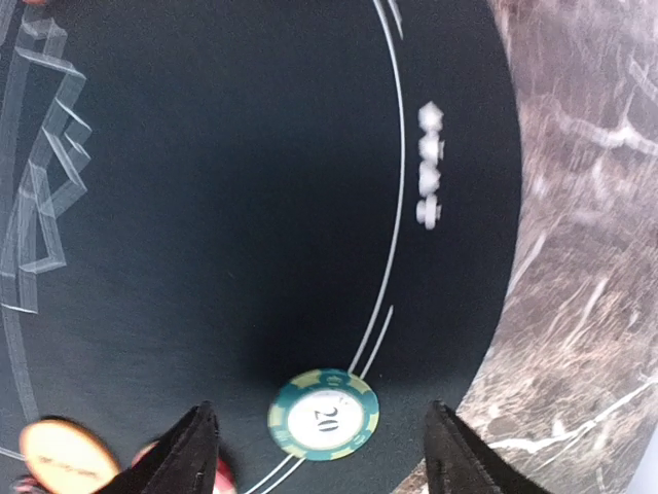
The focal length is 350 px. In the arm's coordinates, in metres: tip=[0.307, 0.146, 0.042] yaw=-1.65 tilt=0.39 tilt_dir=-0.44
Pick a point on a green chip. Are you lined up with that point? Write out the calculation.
Green chip: at (325, 415)
Where the gripper would land: (311, 392)
Offset right in the image: about 0.005 m
Offset up in the image: about -0.010 m
Image right, in the arm's axes = (cos(yaw), sin(yaw)) = (cos(-1.65), sin(-1.65)) = (-0.079, -0.997)
Image up, in the arm's axes = (-sin(yaw), cos(yaw)) = (0.997, -0.079)
Move = offset right * image right + offset up * image up = 0.005 * (-0.079, -0.997) + (-0.010) * (0.997, -0.079) = (-0.010, -0.004) m
Goal = tip + move = (0.307, 0.146) + (-0.010, -0.004) = (0.297, 0.142) m
Distance to move = sqrt((-0.010)^2 + (-0.004)^2) = 0.011 m
Lined up (within 0.02 m)? 0.011 < 0.02, so yes
